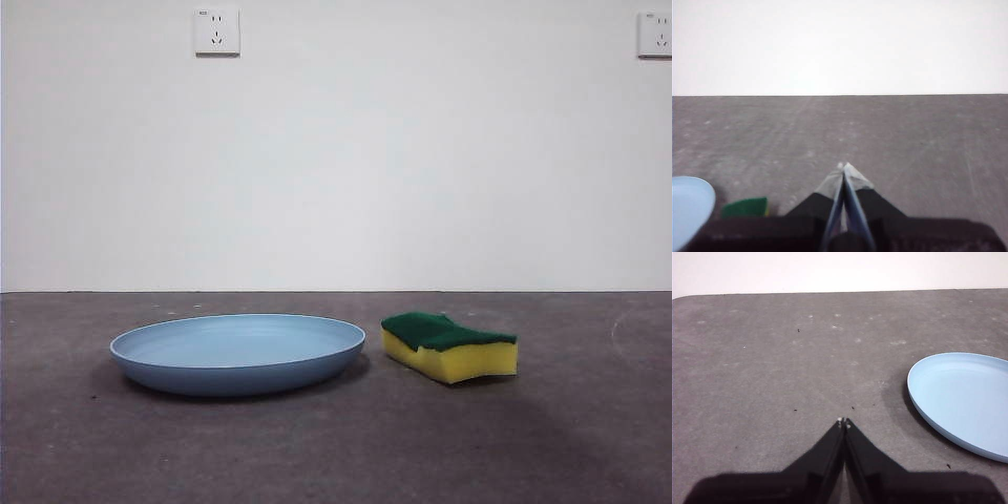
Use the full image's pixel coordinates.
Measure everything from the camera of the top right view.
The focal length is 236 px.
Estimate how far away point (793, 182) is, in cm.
45.3
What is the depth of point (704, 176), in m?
0.481
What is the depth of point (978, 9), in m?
0.638
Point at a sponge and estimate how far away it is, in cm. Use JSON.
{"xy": [745, 207], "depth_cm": 36.3}
